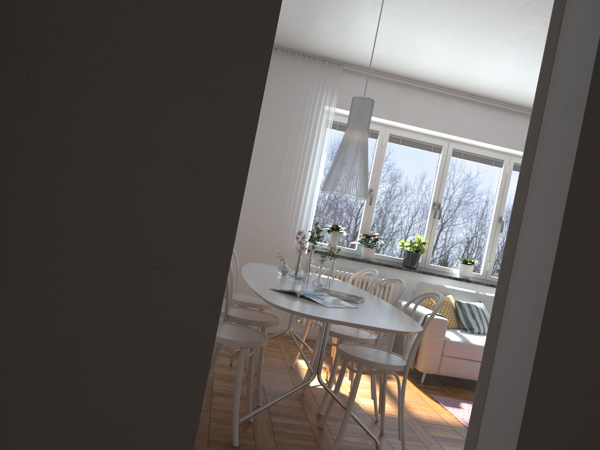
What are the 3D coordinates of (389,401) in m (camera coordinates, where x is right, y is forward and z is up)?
(0.67, 3.85, -1.24)

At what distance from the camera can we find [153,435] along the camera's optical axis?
675 mm

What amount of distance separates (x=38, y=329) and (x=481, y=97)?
5.73 metres

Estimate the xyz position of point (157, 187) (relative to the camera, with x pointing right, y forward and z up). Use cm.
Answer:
(-18, 66, 6)

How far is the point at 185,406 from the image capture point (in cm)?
68

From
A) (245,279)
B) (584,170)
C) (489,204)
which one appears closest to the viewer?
(584,170)

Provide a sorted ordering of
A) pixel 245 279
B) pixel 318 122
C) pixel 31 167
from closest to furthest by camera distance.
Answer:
pixel 31 167 → pixel 245 279 → pixel 318 122

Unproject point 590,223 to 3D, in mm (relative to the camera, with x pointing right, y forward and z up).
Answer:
(419, 751, 15)

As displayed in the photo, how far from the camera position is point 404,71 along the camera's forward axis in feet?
17.4

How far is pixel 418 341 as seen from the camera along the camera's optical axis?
2.75m

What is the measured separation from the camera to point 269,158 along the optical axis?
530 cm

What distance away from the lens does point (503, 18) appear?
3770 millimetres

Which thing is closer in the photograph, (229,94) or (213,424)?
(229,94)

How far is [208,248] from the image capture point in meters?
0.68

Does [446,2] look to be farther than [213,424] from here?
Yes

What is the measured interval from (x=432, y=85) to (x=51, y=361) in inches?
217

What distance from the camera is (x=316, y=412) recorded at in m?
3.29

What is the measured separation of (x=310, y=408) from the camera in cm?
334

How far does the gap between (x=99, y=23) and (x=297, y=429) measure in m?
2.70

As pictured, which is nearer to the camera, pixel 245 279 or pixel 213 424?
pixel 213 424

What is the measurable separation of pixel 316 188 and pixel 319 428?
2.84 meters

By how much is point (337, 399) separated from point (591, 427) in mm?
2091

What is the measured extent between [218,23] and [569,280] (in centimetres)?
60
